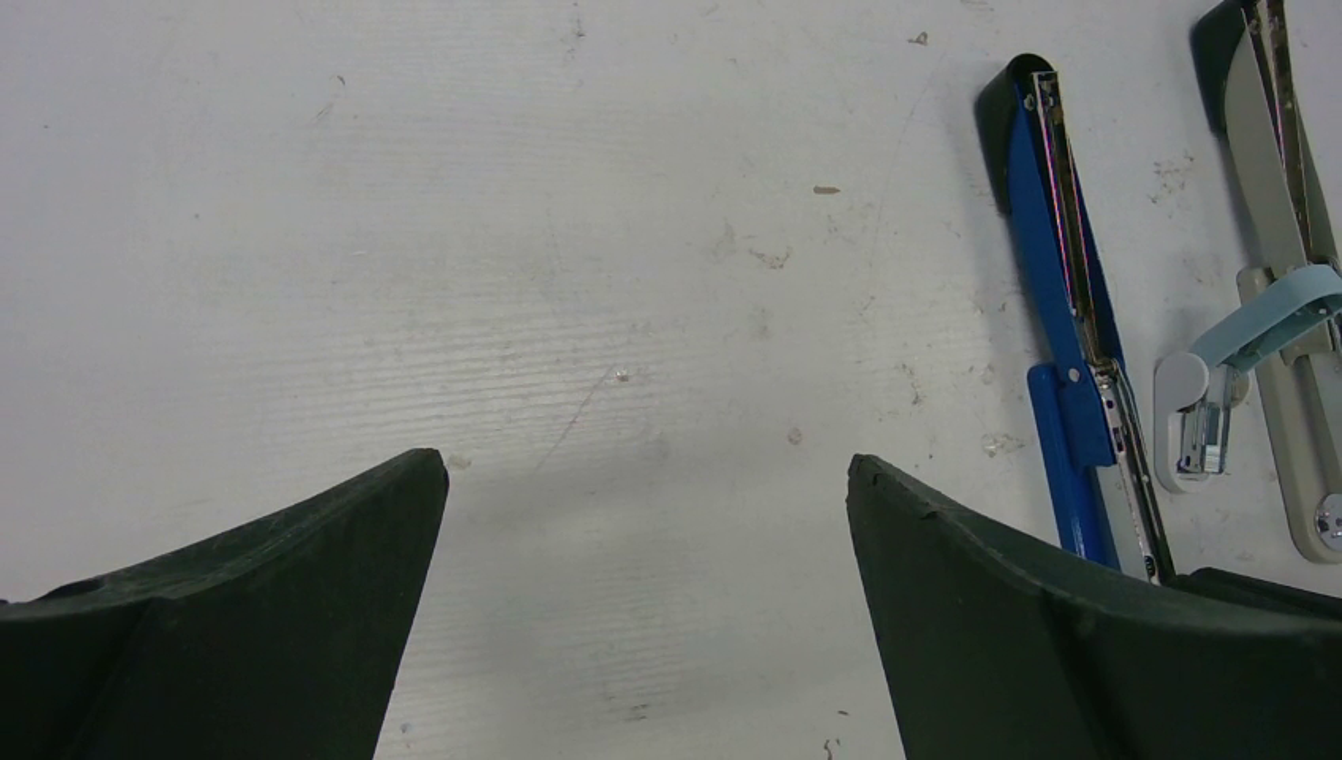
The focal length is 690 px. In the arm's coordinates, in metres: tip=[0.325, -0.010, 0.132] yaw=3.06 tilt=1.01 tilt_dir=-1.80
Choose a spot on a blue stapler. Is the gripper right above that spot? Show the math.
Blue stapler: pixel (1102, 486)
Going straight down, the gripper lands at: (583, 465)
Error right in the picture ≈ 0.227 m
Error up in the picture ≈ -0.008 m
Picture right, in the arm's axes = (cos(yaw), sin(yaw)) = (cos(3.06), sin(3.06)) = (-0.997, 0.082)
Picture up, in the arm's axes = (-sin(yaw), cos(yaw)) = (-0.082, -0.997)
Move = error right · picture right + error up · picture up = 0.227 · (-0.997, 0.082) + (-0.008) · (-0.082, -0.997) = (-0.226, 0.027) m
Target = tip + move = (0.325, -0.010) + (-0.226, 0.027) = (0.099, 0.017) m
Distance to move = √((-0.226)² + 0.027²) = 0.228 m
Lined up (within 0.02 m)? 0.228 ≥ 0.02, so no
